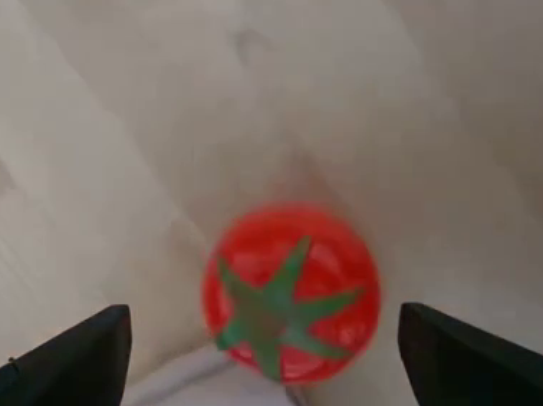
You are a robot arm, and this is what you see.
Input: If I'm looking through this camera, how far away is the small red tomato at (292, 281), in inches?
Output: I'd estimate 4.9 inches.
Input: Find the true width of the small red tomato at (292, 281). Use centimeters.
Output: 5.0 centimeters or so.
